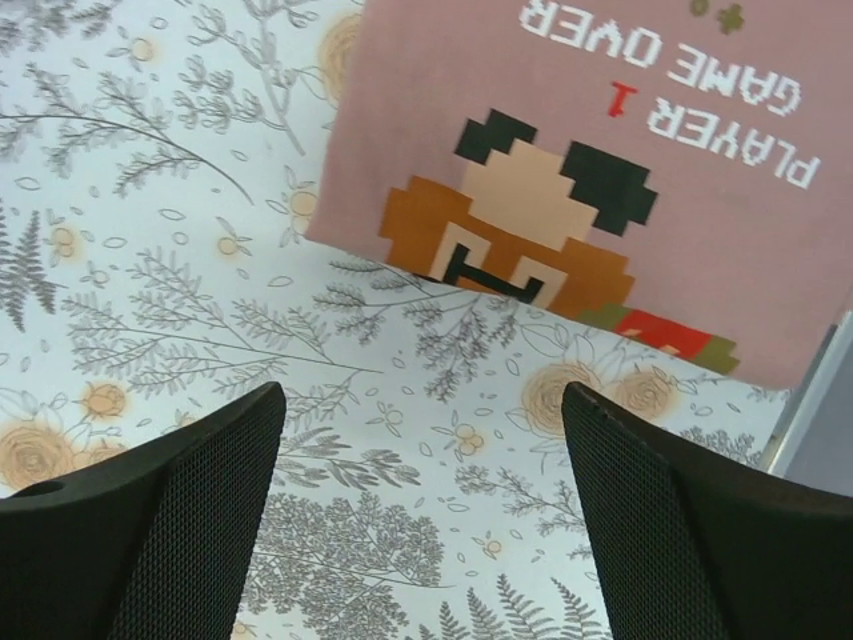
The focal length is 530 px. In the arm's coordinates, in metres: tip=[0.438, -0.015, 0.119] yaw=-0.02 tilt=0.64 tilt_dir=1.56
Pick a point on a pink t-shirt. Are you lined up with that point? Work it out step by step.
Pink t-shirt: at (629, 167)
Going straight down, the gripper lands at: (426, 313)
Error right in the picture ≈ 0.083 m
Error up in the picture ≈ 0.067 m
Picture right, in the arm's axes = (cos(yaw), sin(yaw)) = (cos(-0.02), sin(-0.02)) = (1.000, -0.020)
Picture up, in the arm's axes = (-sin(yaw), cos(yaw)) = (0.020, 1.000)
Move = error right · picture right + error up · picture up = 0.083 · (1.000, -0.020) + 0.067 · (0.020, 1.000) = (0.084, 0.065) m
New position = tip + move = (0.438, -0.015) + (0.084, 0.065) = (0.522, 0.050) m
Distance to move = √(0.084² + 0.065²) = 0.106 m
Lined up (within 0.02 m)? 0.106 ≥ 0.02, so no
